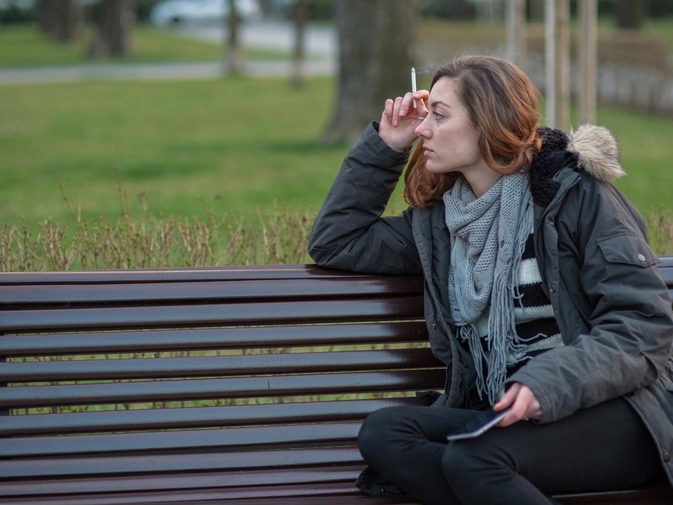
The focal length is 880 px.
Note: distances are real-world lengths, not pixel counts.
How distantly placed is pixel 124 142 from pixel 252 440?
9.95 m

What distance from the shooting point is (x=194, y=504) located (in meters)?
2.48

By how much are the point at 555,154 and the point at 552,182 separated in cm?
10

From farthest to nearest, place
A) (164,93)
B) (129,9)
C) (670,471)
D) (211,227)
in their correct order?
(129,9), (164,93), (211,227), (670,471)

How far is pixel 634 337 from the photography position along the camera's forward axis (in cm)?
229

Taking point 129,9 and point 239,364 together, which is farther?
point 129,9

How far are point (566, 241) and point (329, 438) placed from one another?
95 cm

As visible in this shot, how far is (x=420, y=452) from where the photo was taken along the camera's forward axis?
2435 mm

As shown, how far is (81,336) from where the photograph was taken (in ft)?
9.02

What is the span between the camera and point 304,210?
4.86m

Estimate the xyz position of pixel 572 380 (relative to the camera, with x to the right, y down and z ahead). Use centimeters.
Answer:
(60, 32, 223)

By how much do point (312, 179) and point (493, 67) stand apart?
6.13m

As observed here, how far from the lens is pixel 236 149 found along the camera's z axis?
1126 centimetres

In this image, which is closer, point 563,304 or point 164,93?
point 563,304

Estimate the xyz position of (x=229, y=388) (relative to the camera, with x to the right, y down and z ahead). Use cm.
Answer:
(-34, 43, 277)

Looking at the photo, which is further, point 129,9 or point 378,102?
point 129,9

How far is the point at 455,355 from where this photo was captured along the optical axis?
265 centimetres

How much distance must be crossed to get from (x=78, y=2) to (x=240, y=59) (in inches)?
786

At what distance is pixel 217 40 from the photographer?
128 ft

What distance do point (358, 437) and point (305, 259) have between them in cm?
164

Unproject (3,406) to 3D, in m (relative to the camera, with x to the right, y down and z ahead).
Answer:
(-1.02, 0.47, 2.71)

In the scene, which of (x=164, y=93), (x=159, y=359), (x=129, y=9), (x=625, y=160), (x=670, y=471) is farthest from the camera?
(x=129, y=9)

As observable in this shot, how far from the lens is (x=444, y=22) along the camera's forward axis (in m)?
33.6
